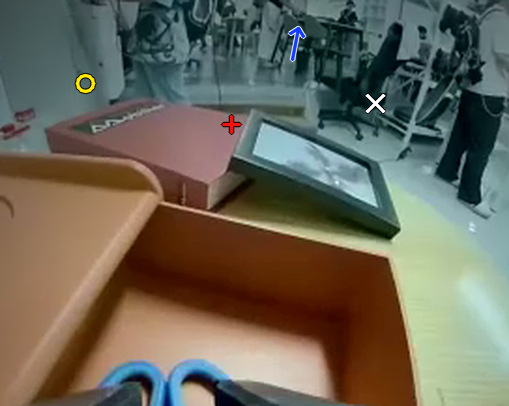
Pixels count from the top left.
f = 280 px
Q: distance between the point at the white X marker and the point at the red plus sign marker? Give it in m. 2.66 m.
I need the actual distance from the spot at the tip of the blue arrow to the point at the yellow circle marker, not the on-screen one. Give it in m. 3.03 m.
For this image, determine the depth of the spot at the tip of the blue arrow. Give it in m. 3.56 m.
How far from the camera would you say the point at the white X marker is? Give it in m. 2.62 m.
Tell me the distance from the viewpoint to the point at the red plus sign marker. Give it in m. 0.35 m.
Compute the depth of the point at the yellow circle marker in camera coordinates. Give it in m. 1.43 m.
